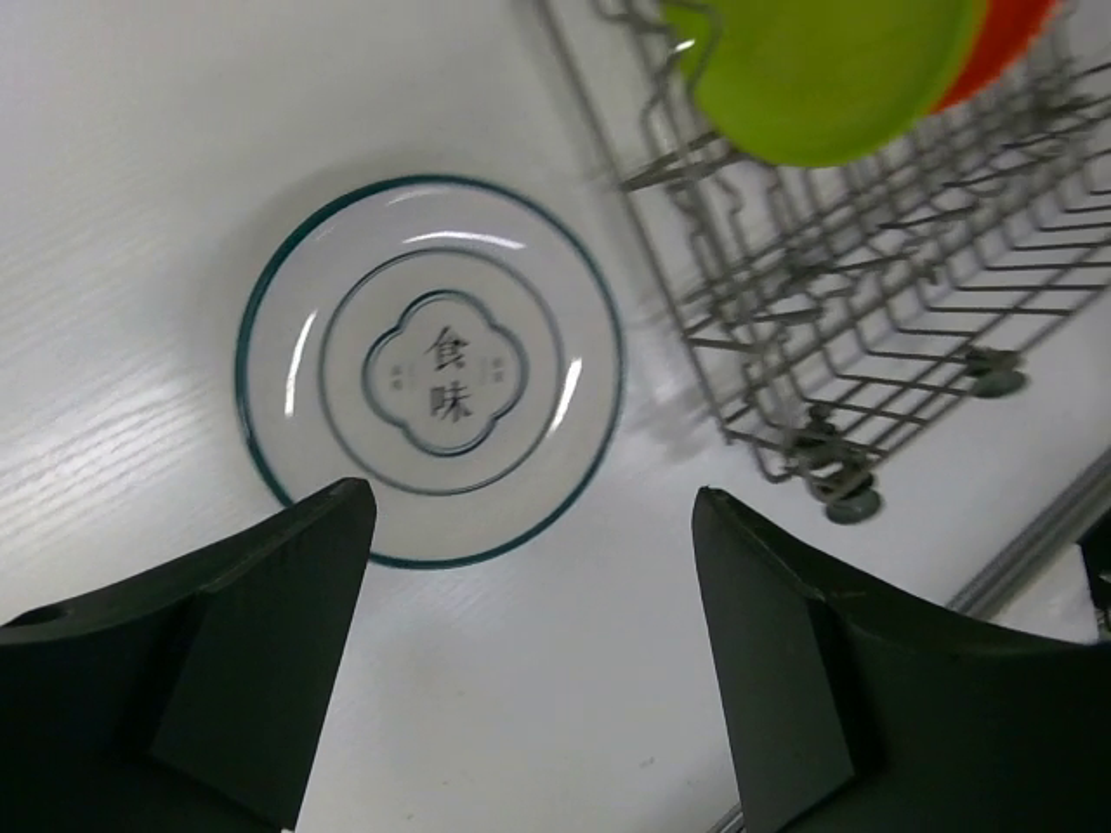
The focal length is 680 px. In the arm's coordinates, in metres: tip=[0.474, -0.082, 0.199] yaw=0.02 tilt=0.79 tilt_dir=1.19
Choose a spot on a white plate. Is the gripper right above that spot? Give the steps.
White plate: at (431, 368)
Going straight down, the gripper lands at: (397, 396)
Error right in the image ≈ 0.016 m
Error up in the image ≈ 0.013 m
Image right, in the arm's axes = (cos(yaw), sin(yaw)) = (cos(0.02), sin(0.02)) = (1.000, 0.020)
Image up, in the arm's axes = (-sin(yaw), cos(yaw)) = (-0.020, 1.000)
Move = error right × image right + error up × image up = 0.016 × (1.000, 0.020) + 0.013 × (-0.020, 1.000) = (0.016, 0.013) m
Goal = tip + move = (0.474, -0.082) + (0.016, 0.013) = (0.490, -0.069) m
Length of the move = √(0.016² + 0.013²) = 0.021 m
Lined up (within 0.02 m)? 0.021 ≥ 0.02, so no
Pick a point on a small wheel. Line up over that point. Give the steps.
Small wheel: at (846, 500)
Going straight down, the gripper lands at: (397, 396)
Error right in the image ≈ 0.210 m
Error up in the image ≈ -0.053 m
Image right, in the arm's axes = (cos(yaw), sin(yaw)) = (cos(0.02), sin(0.02)) = (1.000, 0.020)
Image up, in the arm's axes = (-sin(yaw), cos(yaw)) = (-0.020, 1.000)
Move = error right × image right + error up × image up = 0.210 × (1.000, 0.020) + (-0.053) × (-0.020, 1.000) = (0.211, -0.049) m
Goal = tip + move = (0.474, -0.082) + (0.211, -0.049) = (0.685, -0.131) m
Length of the move = √(0.211² + (-0.049)²) = 0.217 m
Lined up before the move (within 0.02 m)? 0.217 ≥ 0.02, so no
